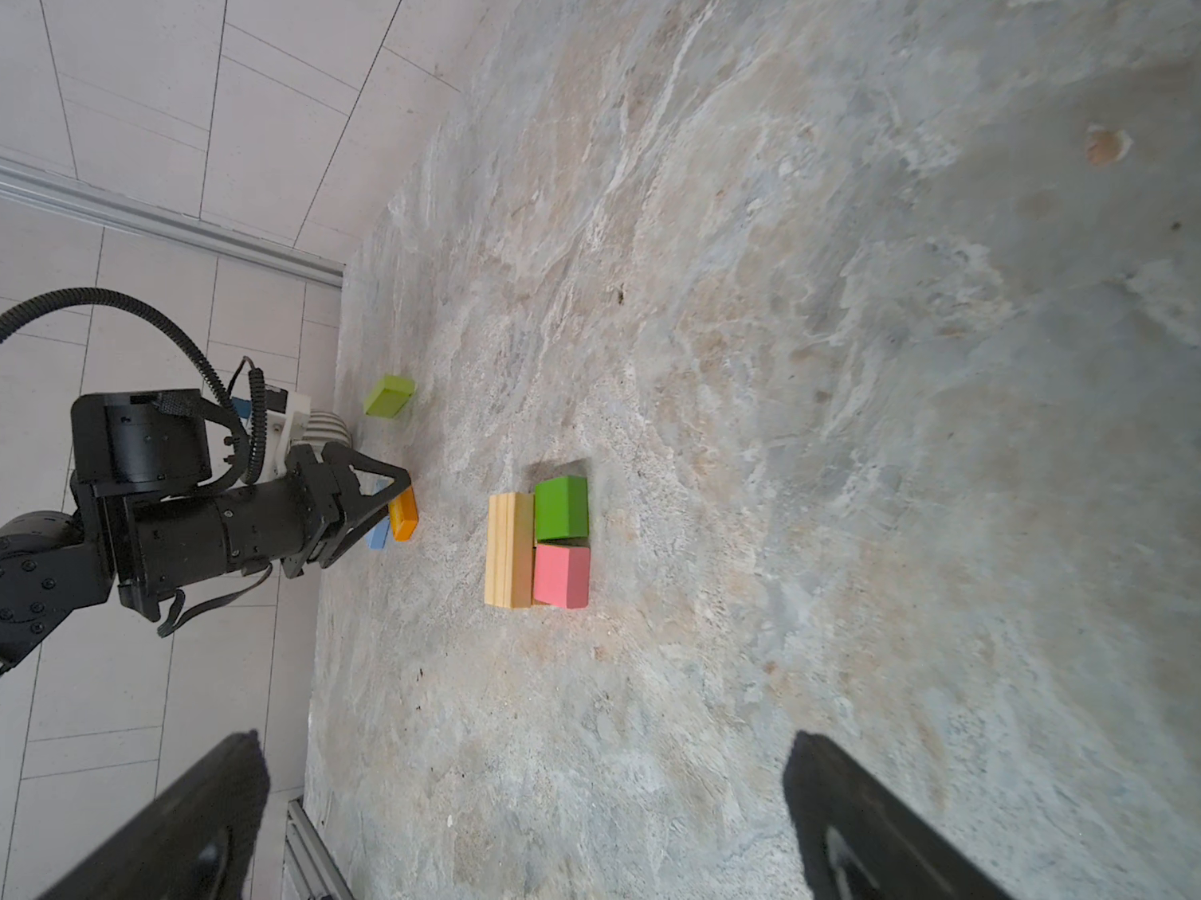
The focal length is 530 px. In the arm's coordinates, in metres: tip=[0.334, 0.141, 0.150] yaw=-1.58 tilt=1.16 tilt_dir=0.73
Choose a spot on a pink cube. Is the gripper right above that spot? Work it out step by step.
Pink cube: pixel (562, 563)
Going straight down, the gripper lands at: (884, 703)
Error right in the picture ~ -0.140 m
Error up in the picture ~ 0.051 m
Picture right, in the arm's axes = (cos(yaw), sin(yaw)) = (cos(-1.58), sin(-1.58)) = (-0.009, -1.000)
Picture up, in the arm's axes = (-sin(yaw), cos(yaw)) = (1.000, -0.009)
Move = error right * picture right + error up * picture up = -0.140 * (-0.009, -1.000) + 0.051 * (1.000, -0.009) = (0.052, 0.140) m
New position = tip + move = (0.334, 0.141) + (0.052, 0.140) = (0.386, 0.281) m
Distance to move = sqrt(0.052**2 + 0.140**2) = 0.149 m
Lined up (within 0.02 m)? 0.149 >= 0.02, so no
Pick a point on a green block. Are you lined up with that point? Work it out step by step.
Green block: pixel (562, 493)
Going straight down, the gripper lands at: (884, 703)
Error right in the picture ~ -0.137 m
Error up in the picture ~ 0.085 m
Picture right, in the arm's axes = (cos(yaw), sin(yaw)) = (cos(-1.58), sin(-1.58)) = (-0.009, -1.000)
Picture up, in the arm's axes = (-sin(yaw), cos(yaw)) = (1.000, -0.009)
Move = error right * picture right + error up * picture up = -0.137 * (-0.009, -1.000) + 0.085 * (1.000, -0.009) = (0.086, 0.136) m
New position = tip + move = (0.334, 0.141) + (0.086, 0.136) = (0.420, 0.277) m
Distance to move = sqrt(0.086**2 + 0.136**2) = 0.161 m
Lined up (within 0.02 m)? 0.161 >= 0.02, so no
